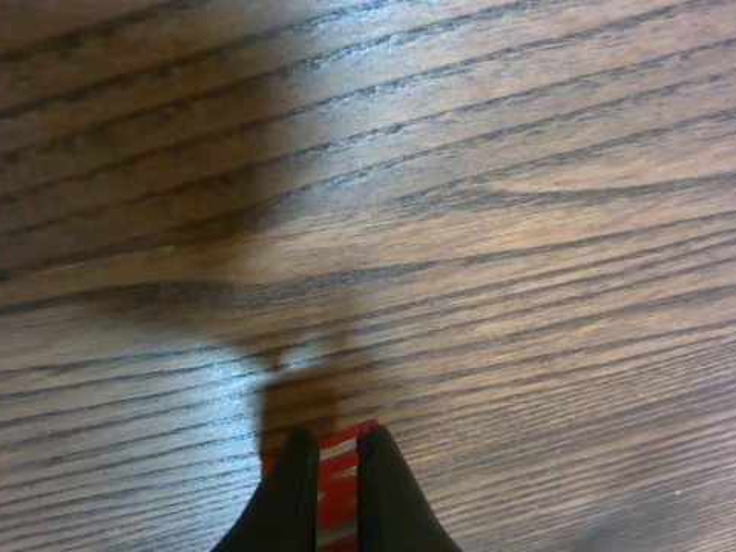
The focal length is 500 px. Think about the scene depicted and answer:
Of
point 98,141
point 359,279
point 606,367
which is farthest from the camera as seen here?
point 606,367

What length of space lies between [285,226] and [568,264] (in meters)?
0.064

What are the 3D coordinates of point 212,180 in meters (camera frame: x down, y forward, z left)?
(-0.017, 0.085, 0.027)

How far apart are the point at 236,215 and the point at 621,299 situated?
3.65 inches

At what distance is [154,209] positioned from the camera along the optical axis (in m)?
0.084

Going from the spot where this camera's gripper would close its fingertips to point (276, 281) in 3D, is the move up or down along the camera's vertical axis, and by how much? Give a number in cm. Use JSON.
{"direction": "up", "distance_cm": 3.3}

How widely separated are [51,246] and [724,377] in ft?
0.564

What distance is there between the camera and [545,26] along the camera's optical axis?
0.090 metres

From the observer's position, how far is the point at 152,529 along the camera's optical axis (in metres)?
0.115

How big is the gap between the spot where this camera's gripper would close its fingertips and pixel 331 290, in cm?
3.2

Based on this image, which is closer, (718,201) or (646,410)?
(718,201)

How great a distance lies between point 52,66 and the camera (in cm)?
7.1

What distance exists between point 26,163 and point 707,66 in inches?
4.98

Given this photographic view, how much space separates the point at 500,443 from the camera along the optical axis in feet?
0.440

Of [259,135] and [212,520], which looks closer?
[259,135]

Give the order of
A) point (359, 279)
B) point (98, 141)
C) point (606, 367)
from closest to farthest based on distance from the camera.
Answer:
point (98, 141) < point (359, 279) < point (606, 367)

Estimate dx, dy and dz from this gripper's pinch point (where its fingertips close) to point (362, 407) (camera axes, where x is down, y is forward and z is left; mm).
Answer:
(-4, 21, -7)

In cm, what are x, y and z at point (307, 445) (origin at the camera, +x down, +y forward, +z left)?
(2.9, 8.3, 1.0)

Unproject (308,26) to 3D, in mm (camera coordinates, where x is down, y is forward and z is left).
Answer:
(-40, 79, 10)

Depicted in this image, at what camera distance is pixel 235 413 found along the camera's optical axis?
0.351ft

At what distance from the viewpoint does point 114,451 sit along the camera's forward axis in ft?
0.337

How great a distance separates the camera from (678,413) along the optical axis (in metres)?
0.149

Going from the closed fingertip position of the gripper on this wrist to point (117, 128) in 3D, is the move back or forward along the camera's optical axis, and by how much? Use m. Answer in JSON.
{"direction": "back", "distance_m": 0.017}

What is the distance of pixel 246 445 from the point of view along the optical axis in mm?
112

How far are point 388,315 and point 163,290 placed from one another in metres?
0.046

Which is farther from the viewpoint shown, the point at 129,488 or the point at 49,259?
the point at 129,488
